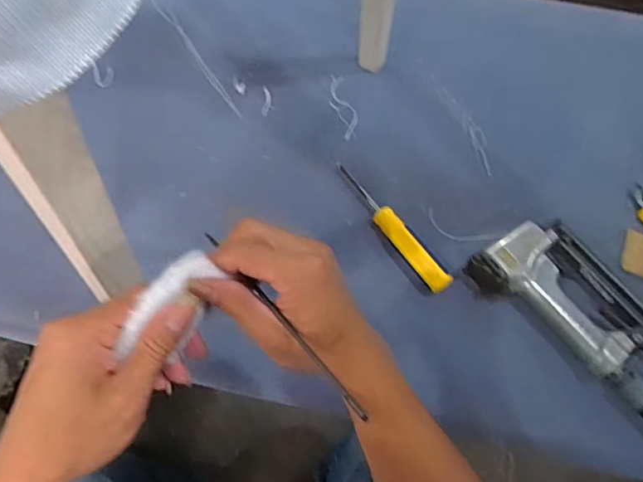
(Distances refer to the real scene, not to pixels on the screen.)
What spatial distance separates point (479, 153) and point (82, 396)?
55.8cm

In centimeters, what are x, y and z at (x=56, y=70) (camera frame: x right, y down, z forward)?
(-12.0, -7.7, 21.3)

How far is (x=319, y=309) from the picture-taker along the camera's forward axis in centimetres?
29.0

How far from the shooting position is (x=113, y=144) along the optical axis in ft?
2.034

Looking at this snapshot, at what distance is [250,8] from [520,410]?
2.347ft

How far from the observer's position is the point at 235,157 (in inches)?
24.48

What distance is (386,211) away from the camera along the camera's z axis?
56.5cm

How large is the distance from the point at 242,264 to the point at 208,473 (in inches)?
39.13

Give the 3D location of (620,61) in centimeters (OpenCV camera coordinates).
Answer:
(47.5, -28.6, 76.8)

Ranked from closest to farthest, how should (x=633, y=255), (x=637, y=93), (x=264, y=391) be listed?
(x=264, y=391), (x=633, y=255), (x=637, y=93)

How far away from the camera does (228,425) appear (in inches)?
44.15

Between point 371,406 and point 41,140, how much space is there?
25.5 cm

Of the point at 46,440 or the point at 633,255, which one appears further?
the point at 633,255

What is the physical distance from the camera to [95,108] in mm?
643

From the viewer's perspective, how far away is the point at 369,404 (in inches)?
12.56

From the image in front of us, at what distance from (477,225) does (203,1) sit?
580mm

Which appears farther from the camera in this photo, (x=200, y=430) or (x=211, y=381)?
(x=200, y=430)

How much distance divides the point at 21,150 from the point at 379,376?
0.250 metres

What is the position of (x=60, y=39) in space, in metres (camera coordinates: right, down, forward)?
(-0.115, -0.089, 0.208)

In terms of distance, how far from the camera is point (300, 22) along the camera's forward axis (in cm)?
77.8

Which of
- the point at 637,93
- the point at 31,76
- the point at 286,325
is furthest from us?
the point at 637,93

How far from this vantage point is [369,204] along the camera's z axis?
57.8 cm

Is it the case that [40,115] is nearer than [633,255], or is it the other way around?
[40,115]
